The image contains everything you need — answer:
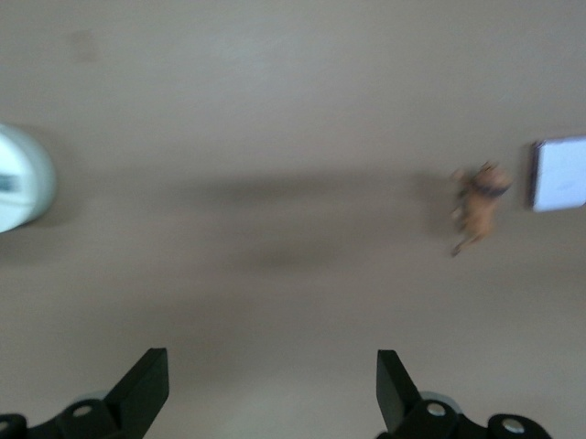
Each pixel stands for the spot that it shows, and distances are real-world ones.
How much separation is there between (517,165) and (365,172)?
0.196m

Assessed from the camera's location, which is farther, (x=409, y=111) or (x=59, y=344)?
(x=59, y=344)

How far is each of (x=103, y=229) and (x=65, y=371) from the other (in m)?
0.214

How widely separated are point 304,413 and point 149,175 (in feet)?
1.326

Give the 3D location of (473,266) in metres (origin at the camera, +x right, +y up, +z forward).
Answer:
(0.242, -0.059, 0.481)

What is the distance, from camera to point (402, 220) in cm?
45.1

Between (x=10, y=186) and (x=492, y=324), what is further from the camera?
(x=492, y=324)

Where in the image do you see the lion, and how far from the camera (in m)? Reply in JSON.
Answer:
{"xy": [479, 207], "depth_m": 0.420}

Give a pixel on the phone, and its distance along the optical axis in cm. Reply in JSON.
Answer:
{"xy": [559, 174], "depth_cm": 44.9}

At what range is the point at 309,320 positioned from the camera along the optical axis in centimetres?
48.1

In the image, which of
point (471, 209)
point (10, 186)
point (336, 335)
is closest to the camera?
point (10, 186)

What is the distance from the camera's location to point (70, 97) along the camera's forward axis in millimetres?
374

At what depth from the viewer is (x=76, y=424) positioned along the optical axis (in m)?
0.097

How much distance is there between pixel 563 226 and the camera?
47.6 cm

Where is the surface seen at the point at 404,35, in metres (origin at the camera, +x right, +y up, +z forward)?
(0.119, 0.207, 0.386)

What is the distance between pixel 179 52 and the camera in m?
0.371

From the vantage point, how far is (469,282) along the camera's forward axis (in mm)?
487

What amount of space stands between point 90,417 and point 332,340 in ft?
1.386

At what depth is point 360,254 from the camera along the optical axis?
459 mm
